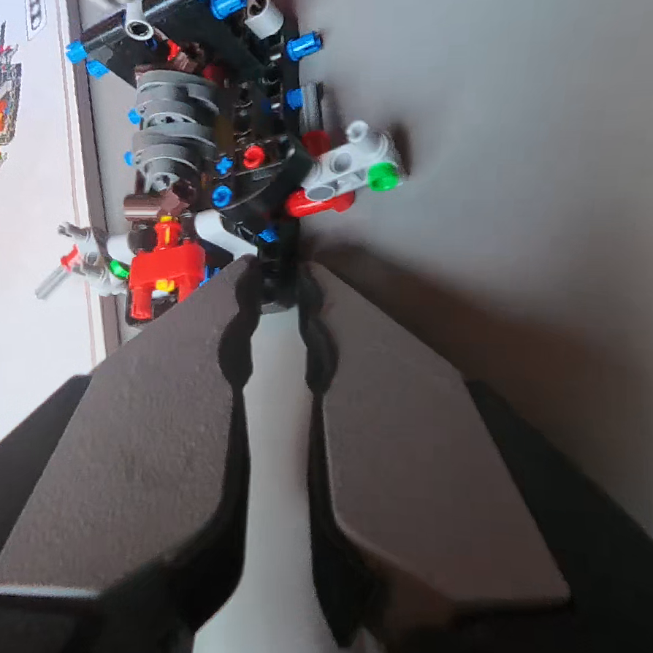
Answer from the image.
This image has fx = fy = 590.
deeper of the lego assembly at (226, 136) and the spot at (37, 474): lego assembly at (226, 136)
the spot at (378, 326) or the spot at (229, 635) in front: spot at (378, 326)
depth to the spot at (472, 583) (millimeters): 67
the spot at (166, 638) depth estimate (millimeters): 70
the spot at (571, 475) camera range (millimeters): 81
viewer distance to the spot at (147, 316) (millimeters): 152
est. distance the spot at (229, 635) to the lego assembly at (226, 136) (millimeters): 129
